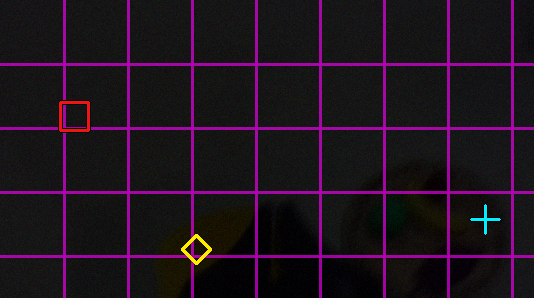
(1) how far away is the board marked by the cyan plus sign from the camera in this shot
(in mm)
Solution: 468
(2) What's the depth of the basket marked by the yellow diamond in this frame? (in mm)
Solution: 503
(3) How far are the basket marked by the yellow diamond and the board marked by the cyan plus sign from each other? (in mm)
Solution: 542
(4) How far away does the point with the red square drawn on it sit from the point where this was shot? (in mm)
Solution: 542
